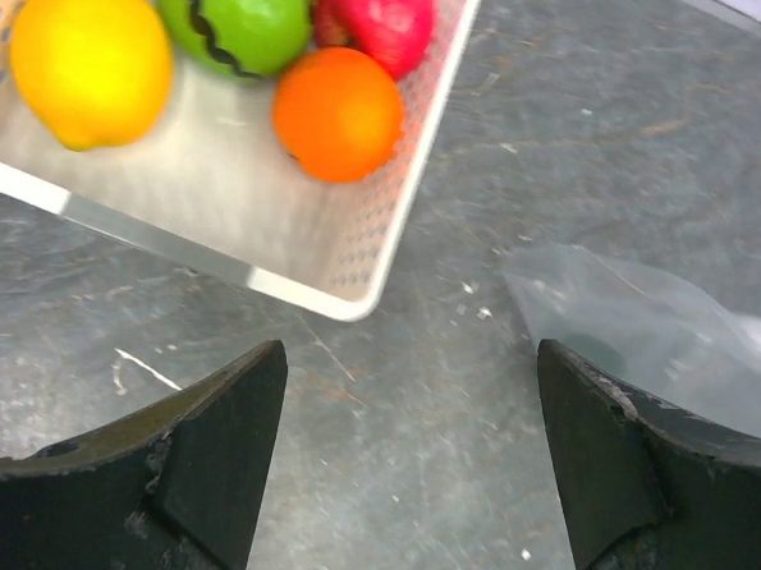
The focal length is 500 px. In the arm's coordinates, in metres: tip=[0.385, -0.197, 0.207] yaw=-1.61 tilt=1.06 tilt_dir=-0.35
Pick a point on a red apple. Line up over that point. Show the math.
Red apple: pixel (379, 17)
Going straight down, the gripper lands at: (266, 344)
Error right in the image ≈ 0.044 m
Error up in the image ≈ 0.189 m
Image right, in the arm's axes = (cos(yaw), sin(yaw)) = (cos(-1.61), sin(-1.61)) = (-0.039, -0.999)
Image up, in the arm's axes = (-sin(yaw), cos(yaw)) = (0.999, -0.039)
Move = error right × image right + error up × image up = 0.044 × (-0.039, -0.999) + 0.189 × (0.999, -0.039) = (0.187, -0.051) m
Goal = tip + move = (0.385, -0.197) + (0.187, -0.051) = (0.572, -0.248) m
Length of the move = √(0.187² + (-0.051)²) = 0.194 m
Lined up to begin with (within 0.02 m)? 0.194 ≥ 0.02, so no
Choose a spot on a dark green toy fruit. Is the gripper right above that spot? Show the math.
Dark green toy fruit: pixel (246, 27)
Going straight down, the gripper lands at: (266, 344)
Error right in the image ≈ -0.030 m
Error up in the image ≈ 0.161 m
Image right, in the arm's axes = (cos(yaw), sin(yaw)) = (cos(-1.61), sin(-1.61)) = (-0.039, -0.999)
Image up, in the arm's axes = (-sin(yaw), cos(yaw)) = (0.999, -0.039)
Move = error right × image right + error up × image up = -0.030 × (-0.039, -0.999) + 0.161 × (0.999, -0.039) = (0.162, 0.024) m
Goal = tip + move = (0.385, -0.197) + (0.162, 0.024) = (0.547, -0.173) m
Length of the move = √(0.162² + 0.024²) = 0.164 m
Lined up (within 0.02 m)? 0.164 ≥ 0.02, so no
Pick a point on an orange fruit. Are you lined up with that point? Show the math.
Orange fruit: pixel (337, 113)
Going straight down, the gripper lands at: (266, 344)
Error right in the image ≈ 0.017 m
Error up in the image ≈ 0.124 m
Image right, in the arm's axes = (cos(yaw), sin(yaw)) = (cos(-1.61), sin(-1.61)) = (-0.039, -0.999)
Image up, in the arm's axes = (-sin(yaw), cos(yaw)) = (0.999, -0.039)
Move = error right × image right + error up × image up = 0.017 × (-0.039, -0.999) + 0.124 × (0.999, -0.039) = (0.123, -0.022) m
Goal = tip + move = (0.385, -0.197) + (0.123, -0.022) = (0.508, -0.219) m
Length of the move = √(0.123² + (-0.022)²) = 0.125 m
Lined up (within 0.02 m)? 0.125 ≥ 0.02, so no
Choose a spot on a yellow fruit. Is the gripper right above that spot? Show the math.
Yellow fruit: pixel (92, 56)
Going straight down, the gripper lands at: (266, 344)
Error right in the image ≈ -0.095 m
Error up in the image ≈ 0.129 m
Image right, in the arm's axes = (cos(yaw), sin(yaw)) = (cos(-1.61), sin(-1.61)) = (-0.039, -0.999)
Image up, in the arm's axes = (-sin(yaw), cos(yaw)) = (0.999, -0.039)
Move = error right × image right + error up × image up = -0.095 × (-0.039, -0.999) + 0.129 × (0.999, -0.039) = (0.133, 0.090) m
Goal = tip + move = (0.385, -0.197) + (0.133, 0.090) = (0.518, -0.107) m
Length of the move = √(0.133² + 0.090²) = 0.161 m
Lined up (within 0.02 m)? 0.161 ≥ 0.02, so no
